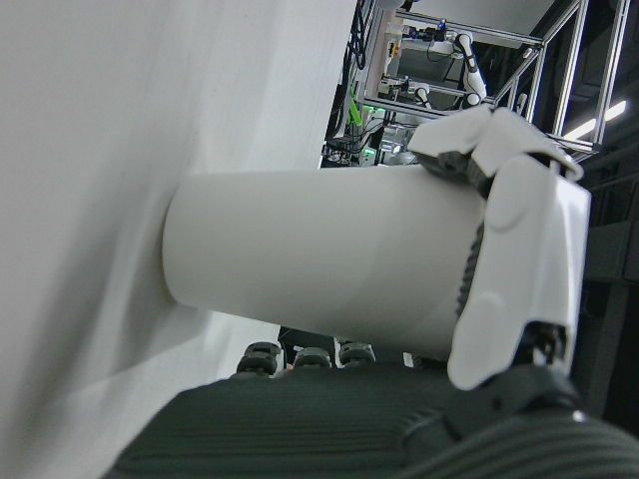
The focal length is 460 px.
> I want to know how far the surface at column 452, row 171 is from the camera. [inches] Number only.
4.9
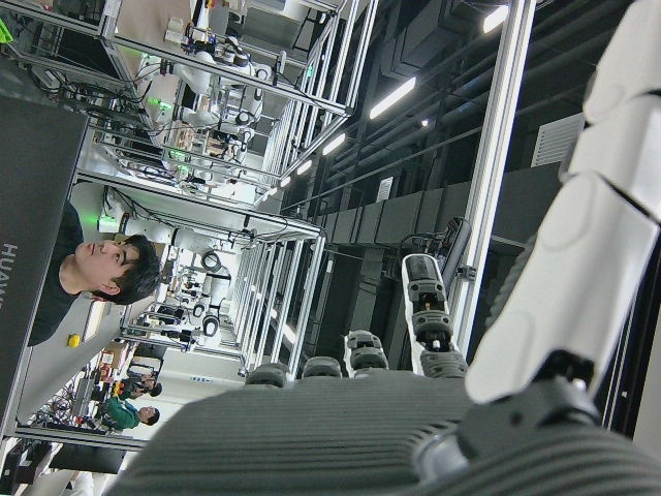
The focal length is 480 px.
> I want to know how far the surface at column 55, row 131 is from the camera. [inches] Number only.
27.8
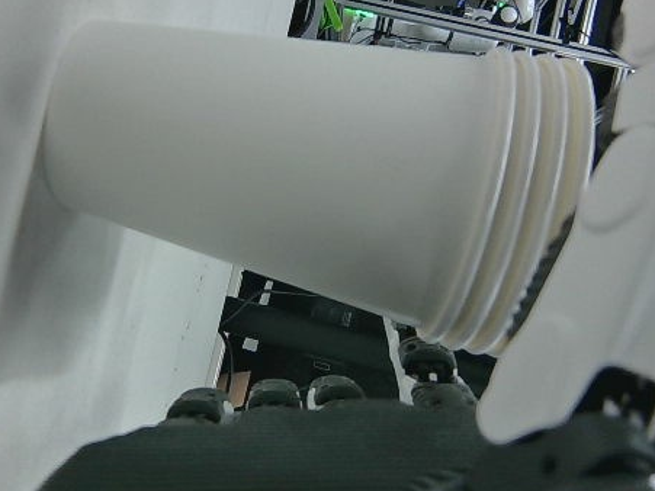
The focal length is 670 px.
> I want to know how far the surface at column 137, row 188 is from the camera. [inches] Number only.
6.6
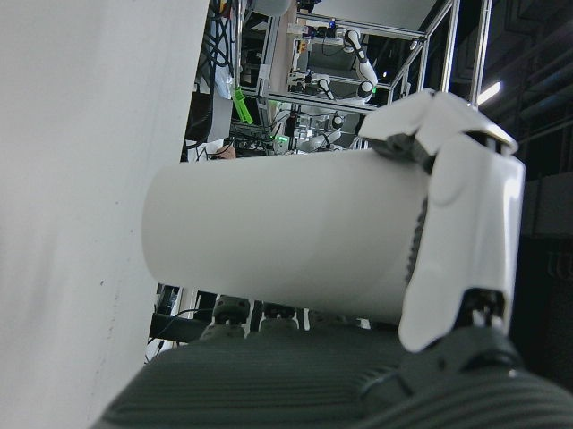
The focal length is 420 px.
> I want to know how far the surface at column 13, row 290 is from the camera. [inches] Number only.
9.4
